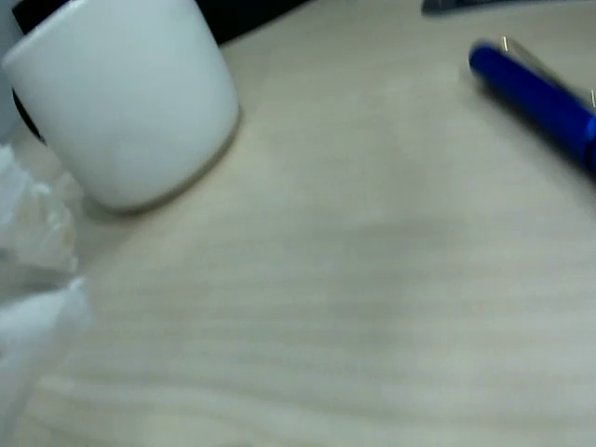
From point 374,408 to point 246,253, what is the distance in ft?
0.24

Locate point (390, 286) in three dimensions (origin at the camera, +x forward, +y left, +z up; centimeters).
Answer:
(13.6, -1.6, -1.2)

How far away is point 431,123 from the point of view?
0.18m

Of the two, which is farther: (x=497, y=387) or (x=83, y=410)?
(x=83, y=410)

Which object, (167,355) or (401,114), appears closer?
(167,355)

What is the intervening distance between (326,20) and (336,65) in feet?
0.24

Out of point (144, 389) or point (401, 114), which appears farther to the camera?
point (401, 114)

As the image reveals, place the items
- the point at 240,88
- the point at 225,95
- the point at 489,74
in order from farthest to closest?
1. the point at 240,88
2. the point at 225,95
3. the point at 489,74

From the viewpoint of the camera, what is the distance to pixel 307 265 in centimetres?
15.3

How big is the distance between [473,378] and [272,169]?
116 mm

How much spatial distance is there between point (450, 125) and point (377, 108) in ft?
0.12

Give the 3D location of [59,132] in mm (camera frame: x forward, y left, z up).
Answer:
(182, 99, 39)

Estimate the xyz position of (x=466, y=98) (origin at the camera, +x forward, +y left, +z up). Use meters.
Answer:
(0.180, -0.049, 0.047)

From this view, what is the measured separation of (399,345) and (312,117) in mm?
117

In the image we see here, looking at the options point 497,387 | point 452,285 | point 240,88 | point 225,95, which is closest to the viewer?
point 497,387

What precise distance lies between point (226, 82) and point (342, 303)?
0.12 m

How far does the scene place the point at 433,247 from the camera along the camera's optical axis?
13.9 cm

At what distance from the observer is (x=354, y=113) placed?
202mm

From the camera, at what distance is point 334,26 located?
0.28 meters

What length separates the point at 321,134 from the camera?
0.20 meters

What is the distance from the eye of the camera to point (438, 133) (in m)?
0.17

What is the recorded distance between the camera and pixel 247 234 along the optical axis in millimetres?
176

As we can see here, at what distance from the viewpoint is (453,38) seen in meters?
0.22
